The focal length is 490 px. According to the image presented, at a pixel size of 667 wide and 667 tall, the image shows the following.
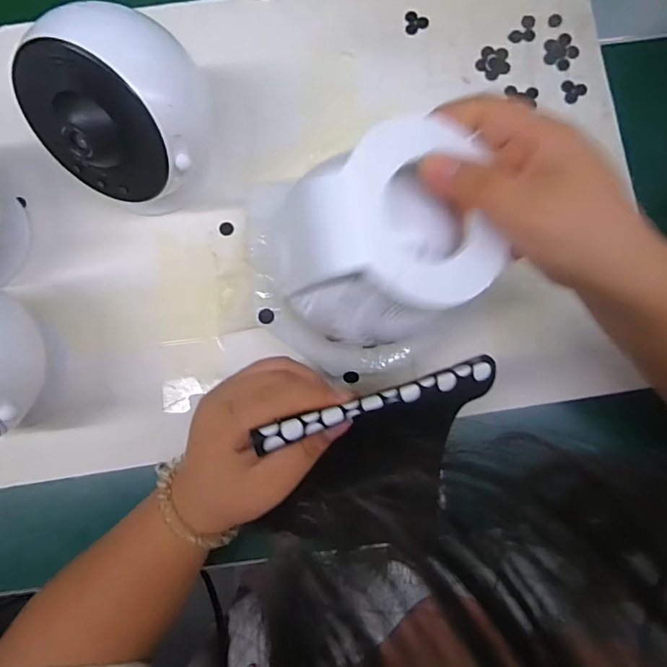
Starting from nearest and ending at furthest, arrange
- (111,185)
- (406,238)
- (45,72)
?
1. (406,238)
2. (45,72)
3. (111,185)

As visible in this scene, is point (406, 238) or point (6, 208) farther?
point (6, 208)

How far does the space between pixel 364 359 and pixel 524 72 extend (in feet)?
0.86

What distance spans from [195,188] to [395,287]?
0.23m

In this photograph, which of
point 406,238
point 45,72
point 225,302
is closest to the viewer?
point 406,238

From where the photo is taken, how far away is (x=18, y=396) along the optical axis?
0.28 m

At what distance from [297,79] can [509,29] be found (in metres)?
0.17

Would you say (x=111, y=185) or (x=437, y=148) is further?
(x=111, y=185)

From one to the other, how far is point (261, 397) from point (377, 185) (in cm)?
11.0

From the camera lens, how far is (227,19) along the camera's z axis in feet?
1.23

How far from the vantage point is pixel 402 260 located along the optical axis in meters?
0.21

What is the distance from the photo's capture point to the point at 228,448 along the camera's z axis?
23.4 centimetres

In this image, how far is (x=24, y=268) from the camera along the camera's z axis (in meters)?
0.35

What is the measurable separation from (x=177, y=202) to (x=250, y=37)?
142 mm

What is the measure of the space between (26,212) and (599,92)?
0.44m

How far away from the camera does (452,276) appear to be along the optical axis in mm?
217

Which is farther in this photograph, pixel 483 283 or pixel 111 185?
pixel 111 185

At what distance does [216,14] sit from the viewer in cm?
37.2

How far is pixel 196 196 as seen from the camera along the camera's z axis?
0.36 m

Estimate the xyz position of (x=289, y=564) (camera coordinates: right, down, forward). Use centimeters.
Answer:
(-3.9, 20.7, 43.4)

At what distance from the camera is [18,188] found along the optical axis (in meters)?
0.37

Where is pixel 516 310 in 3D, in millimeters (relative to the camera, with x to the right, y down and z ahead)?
(130, -17, 344)

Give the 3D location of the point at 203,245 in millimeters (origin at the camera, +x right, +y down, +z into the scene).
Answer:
(-95, -65, 358)
